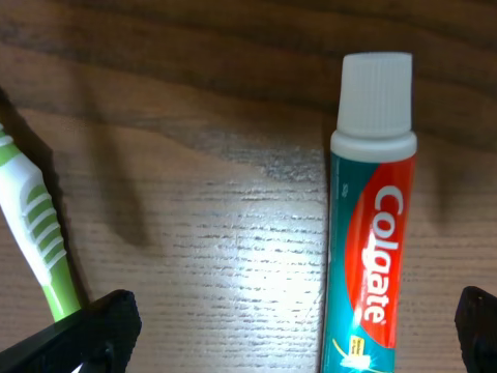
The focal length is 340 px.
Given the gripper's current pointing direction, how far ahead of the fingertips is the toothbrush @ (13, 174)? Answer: It's 0.4 inches.
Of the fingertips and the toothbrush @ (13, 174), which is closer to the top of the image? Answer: The toothbrush @ (13, 174) is nearer the top of the image than the fingertips.
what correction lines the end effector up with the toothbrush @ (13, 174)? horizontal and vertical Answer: The offset is 2.8 inches to the left and 1.4 inches up.
